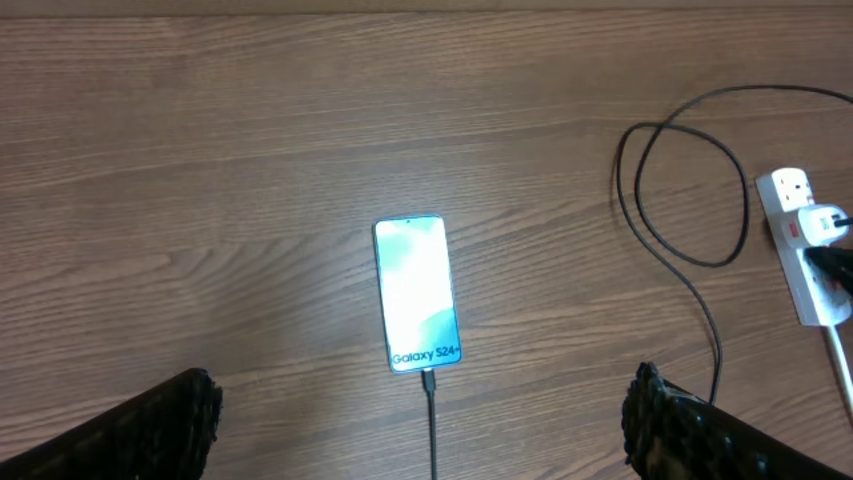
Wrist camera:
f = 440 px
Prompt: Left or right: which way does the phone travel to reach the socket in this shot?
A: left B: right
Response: B

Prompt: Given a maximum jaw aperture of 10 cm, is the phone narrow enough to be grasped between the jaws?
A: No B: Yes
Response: B

